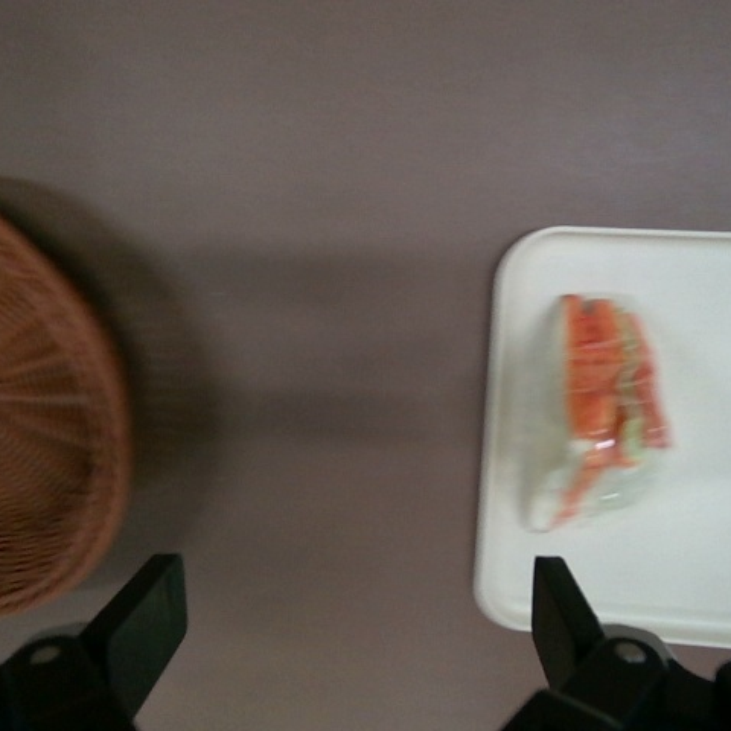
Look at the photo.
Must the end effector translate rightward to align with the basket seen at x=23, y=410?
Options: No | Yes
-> No
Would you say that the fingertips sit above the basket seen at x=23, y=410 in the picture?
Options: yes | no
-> no
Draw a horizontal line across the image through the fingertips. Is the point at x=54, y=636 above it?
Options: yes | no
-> no
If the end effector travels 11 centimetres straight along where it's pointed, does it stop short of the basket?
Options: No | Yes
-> Yes
